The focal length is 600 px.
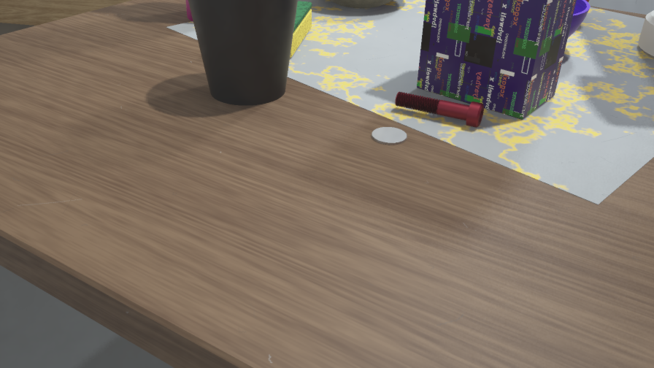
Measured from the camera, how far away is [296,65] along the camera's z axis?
563mm

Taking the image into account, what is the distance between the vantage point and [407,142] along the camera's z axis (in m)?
0.43

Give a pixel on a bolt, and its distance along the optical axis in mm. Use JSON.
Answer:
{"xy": [442, 107], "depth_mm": 457}

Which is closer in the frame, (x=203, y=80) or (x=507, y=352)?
(x=507, y=352)

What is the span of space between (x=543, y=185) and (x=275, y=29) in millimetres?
222

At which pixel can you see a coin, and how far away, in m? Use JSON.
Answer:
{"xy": [389, 136], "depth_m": 0.437}

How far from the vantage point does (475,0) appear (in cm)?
45.5

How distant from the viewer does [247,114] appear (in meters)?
0.47

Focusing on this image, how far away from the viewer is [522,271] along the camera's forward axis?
0.31 meters

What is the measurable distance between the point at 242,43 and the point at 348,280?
22.4cm

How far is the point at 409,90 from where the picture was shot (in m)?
0.52

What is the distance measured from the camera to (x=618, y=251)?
0.33 meters

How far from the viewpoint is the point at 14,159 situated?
1.311ft

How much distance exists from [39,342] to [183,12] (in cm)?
112.0

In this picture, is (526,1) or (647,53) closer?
(526,1)

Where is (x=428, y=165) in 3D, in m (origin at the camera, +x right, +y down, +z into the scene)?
(0.068, -0.013, 0.405)

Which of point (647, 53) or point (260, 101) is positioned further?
point (647, 53)

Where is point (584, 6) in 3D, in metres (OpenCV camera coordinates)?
(0.251, -0.173, 0.590)

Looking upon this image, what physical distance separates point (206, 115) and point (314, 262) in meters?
0.20
